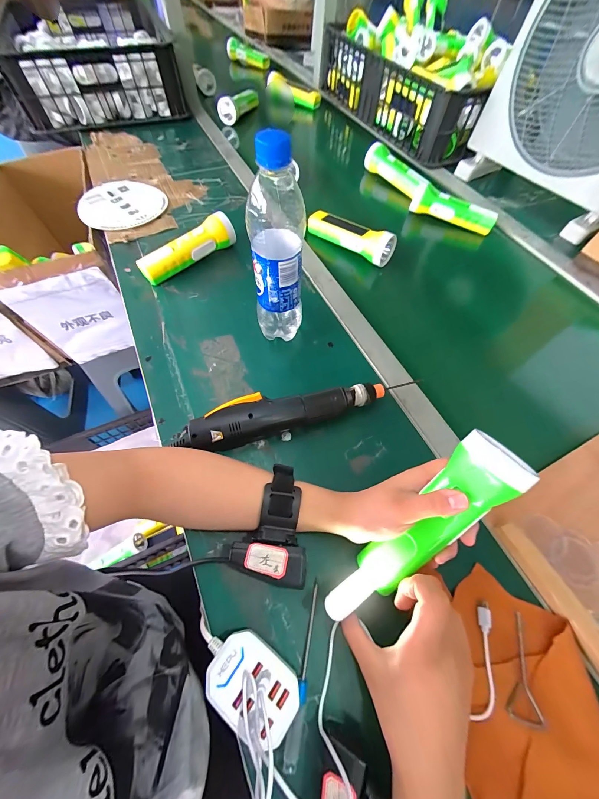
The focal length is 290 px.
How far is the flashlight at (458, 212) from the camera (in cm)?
59.6
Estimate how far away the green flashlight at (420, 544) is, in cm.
23.9
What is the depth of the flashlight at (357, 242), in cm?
53.7
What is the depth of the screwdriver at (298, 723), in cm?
25.4
